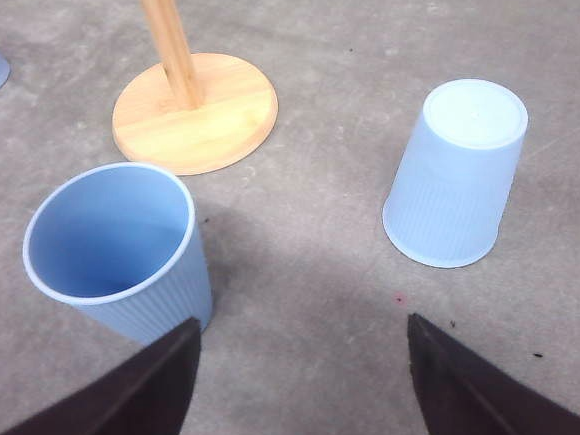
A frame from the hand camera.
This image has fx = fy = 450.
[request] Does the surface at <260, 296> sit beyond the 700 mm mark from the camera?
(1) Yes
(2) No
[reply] (2)
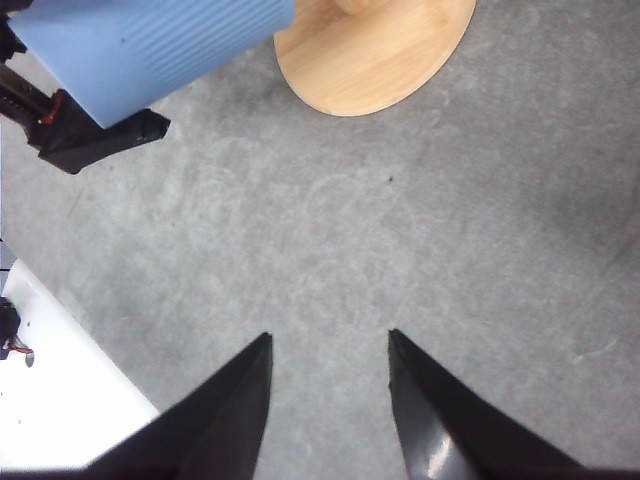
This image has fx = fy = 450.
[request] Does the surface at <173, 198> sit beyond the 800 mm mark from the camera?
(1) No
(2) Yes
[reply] (1)
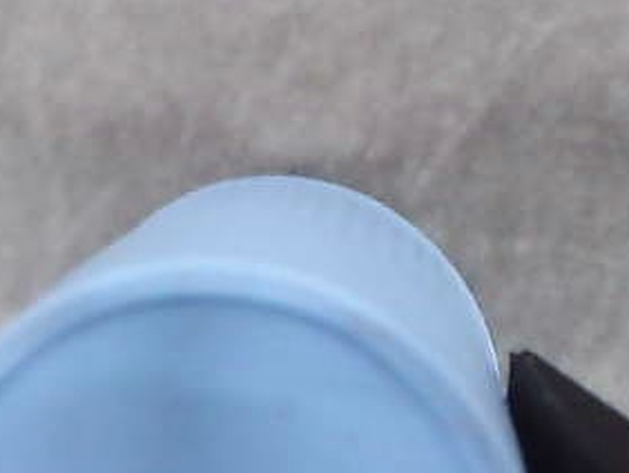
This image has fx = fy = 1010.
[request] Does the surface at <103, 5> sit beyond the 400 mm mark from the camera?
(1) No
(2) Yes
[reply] (1)
